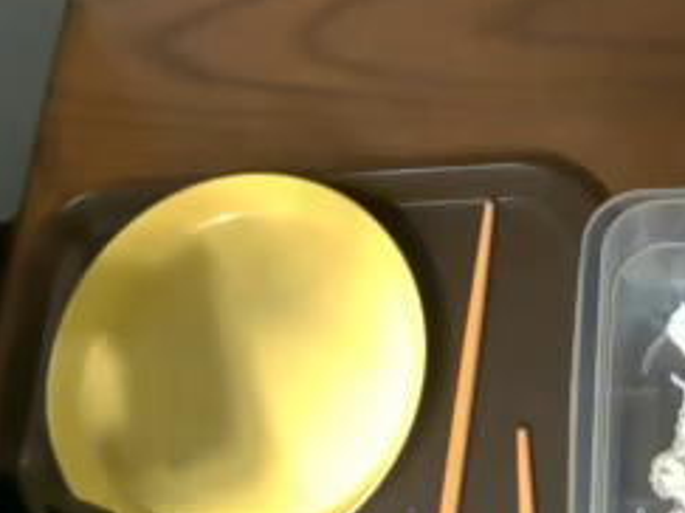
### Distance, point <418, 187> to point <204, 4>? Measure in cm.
18.0 cm

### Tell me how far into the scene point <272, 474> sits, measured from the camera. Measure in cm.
40.7 cm

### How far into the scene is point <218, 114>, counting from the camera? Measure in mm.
494 mm

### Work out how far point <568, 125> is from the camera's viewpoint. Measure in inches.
16.8 in

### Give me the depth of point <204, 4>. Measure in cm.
52.6 cm

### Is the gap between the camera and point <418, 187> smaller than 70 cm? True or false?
True

